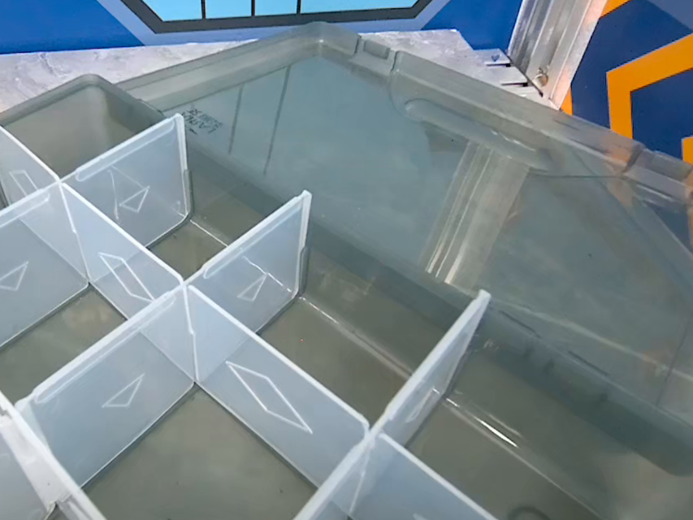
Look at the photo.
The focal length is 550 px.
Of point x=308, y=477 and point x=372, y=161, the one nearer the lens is point x=308, y=477.
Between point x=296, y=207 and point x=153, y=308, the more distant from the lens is point x=296, y=207.
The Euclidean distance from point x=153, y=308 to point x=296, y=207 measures 69mm.
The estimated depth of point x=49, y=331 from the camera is 212mm.
